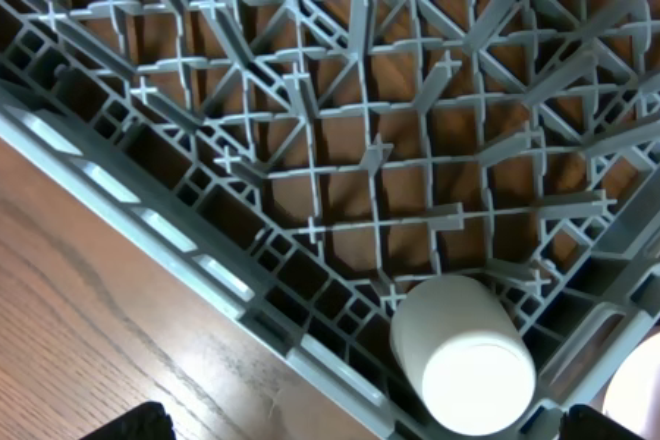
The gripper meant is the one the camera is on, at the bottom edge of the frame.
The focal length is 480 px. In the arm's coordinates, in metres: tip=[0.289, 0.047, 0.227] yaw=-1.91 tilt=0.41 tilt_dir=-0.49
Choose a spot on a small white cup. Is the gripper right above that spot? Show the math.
Small white cup: pixel (462, 354)
Spot straight below the gripper: (335, 297)
Error right in the image ≈ 0.060 m
Error up in the image ≈ -0.016 m
Image right, in the arm's axes = (cos(yaw), sin(yaw)) = (cos(-1.91), sin(-1.91)) = (-0.333, -0.943)
Image up, in the arm's axes = (-sin(yaw), cos(yaw)) = (0.943, -0.333)
Move = error right * image right + error up * image up = 0.060 * (-0.333, -0.943) + (-0.016) * (0.943, -0.333) = (-0.035, -0.051) m
Goal = tip + move = (0.289, 0.047) + (-0.035, -0.051) = (0.254, -0.004) m
Length of the move = sqrt((-0.035)^2 + (-0.051)^2) = 0.062 m
Lined up (within 0.02 m)? 0.062 >= 0.02, so no
